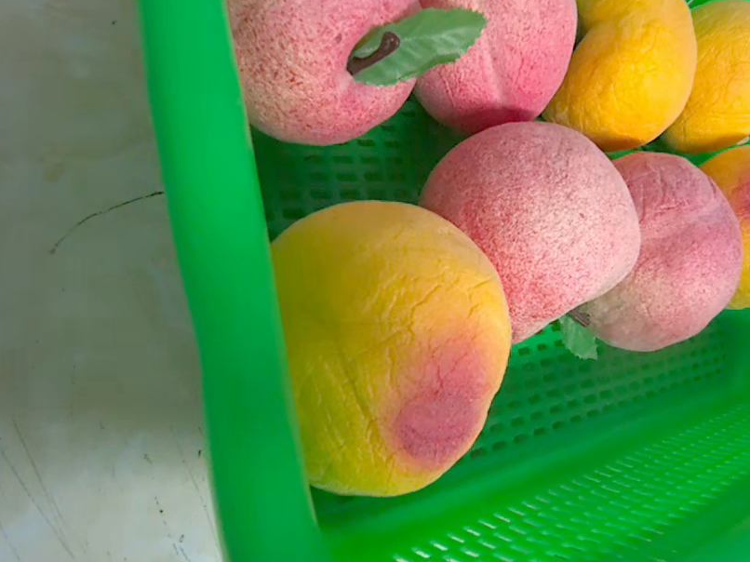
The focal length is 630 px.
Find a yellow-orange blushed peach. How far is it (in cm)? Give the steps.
Position in the image: (398, 337)
Opposite edges: (376, 202), (421, 487)
Span in the image = √((421 - 376)² + (487 - 202)²) = 289 px
Actual span ≈ 6.8 cm
Depth = focal length × actual span / span in the image = 630 × 6.8 / 289 = 14.8 cm
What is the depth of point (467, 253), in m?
0.163
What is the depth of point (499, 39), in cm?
20.4
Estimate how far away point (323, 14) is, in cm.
16.3
